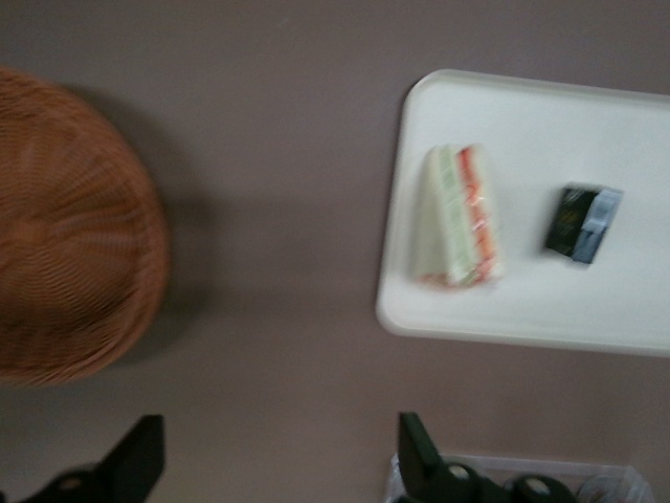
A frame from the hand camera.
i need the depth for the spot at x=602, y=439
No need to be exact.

About 50 cm.

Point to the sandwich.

x=462, y=217

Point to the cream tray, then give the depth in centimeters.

x=523, y=126, 40 cm

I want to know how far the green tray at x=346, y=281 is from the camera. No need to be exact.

I don't see the green tray anywhere in the frame.

